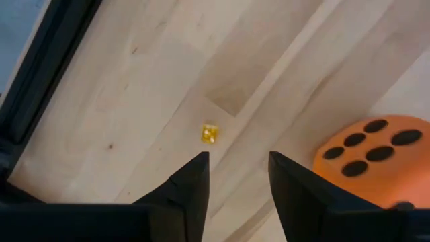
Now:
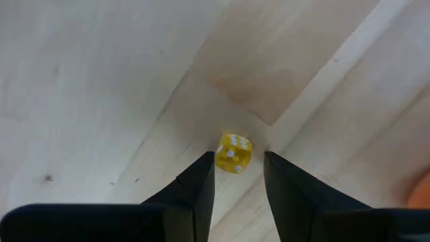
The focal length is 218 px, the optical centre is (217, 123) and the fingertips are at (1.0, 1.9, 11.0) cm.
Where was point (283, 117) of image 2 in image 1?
[241, 112]
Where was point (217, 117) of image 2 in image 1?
[204, 112]
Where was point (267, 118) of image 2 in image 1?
[232, 112]
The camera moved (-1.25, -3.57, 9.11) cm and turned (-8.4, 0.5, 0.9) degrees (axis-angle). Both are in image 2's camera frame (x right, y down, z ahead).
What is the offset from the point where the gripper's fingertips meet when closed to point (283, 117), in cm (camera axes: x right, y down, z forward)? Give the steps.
Same point in image 1: (241, 112)
Lens distortion: small
With the camera's turn undone = (241, 112) rotated by (8.4, -0.5, -0.9) degrees = (239, 79)
Parallax in x = 239 - 283 = -44 px
Pixels from centre = 239 - 217 = 22 px
Depth = (focal length · move right - pixels from centre · move ahead) / parallax = (218 · (-1.25) - 22 · 9.11) / (-44) = (-272.5 - 200.42) / (-44) = -472.92 / (-44) = 10.7 cm
Right of the camera = (x - centre x) · depth / focal length = (283 - 217) · 10.7 / 218 = 3.2 cm
Down from the camera = (y - centre y) · depth / focal length = (117 - 123) · 10.7 / 218 = -0.3 cm
Offset = (right, down, depth) - fingertips = (3.2, -0.3, 10.7) - (1.0, 1.9, 11.0) = (2.2, -2.2, -0.3) cm
Would closing now pinch that exact spot? no
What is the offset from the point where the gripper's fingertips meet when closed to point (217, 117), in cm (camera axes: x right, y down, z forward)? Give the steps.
Same point in image 1: (204, 112)
Lens distortion: small
With the camera's turn undone = (204, 112) rotated by (8.4, -0.5, -0.9) degrees = (201, 80)
Parallax in y = 80 - 117 = -37 px
Pixels from centre = 80 - 123 = -43 px
Depth = (focal length · move down - pixels from centre · move ahead) / parallax = (218 · (-3.57) - (-43) · 9.11) / (-37) = (-778.26 - (-391.73)) / (-37) = -386.53 / (-37) = 10.4 cm
Right of the camera = (x - centre x) · depth / focal length = (217 - 217) · 10.4 / 218 = 0.0 cm
Down from the camera = (y - centre y) · depth / focal length = (117 - 123) · 10.4 / 218 = -0.3 cm
Offset = (right, down, depth) - fingertips = (0.0, -0.3, 10.4) - (1.0, 1.9, 11.0) = (-1.0, -2.2, -0.6) cm
Would closing now pinch that exact spot? no
